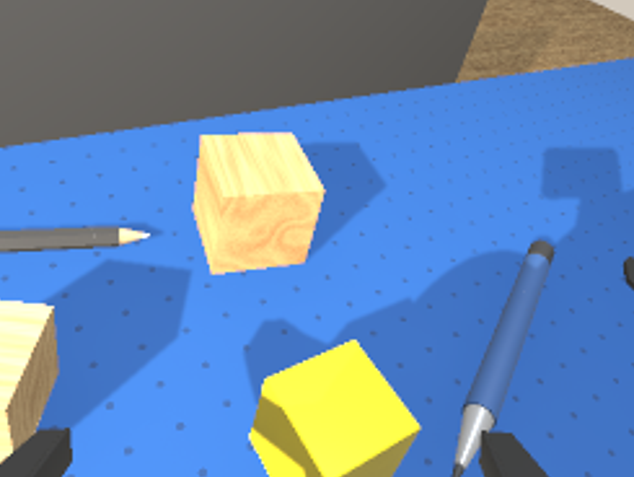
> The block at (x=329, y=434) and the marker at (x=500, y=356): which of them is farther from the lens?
My answer is the marker.
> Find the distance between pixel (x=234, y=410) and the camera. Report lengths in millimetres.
About 176 mm.
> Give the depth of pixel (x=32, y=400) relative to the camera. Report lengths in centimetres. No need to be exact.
That's 15 cm.
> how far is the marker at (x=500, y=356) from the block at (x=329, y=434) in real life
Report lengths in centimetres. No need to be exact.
Roughly 8 cm.
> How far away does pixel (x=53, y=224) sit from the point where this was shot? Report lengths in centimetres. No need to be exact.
Pixel (x=53, y=224) sits about 22 cm away.
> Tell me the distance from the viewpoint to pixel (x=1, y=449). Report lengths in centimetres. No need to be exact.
It's roughly 14 cm from the lens.
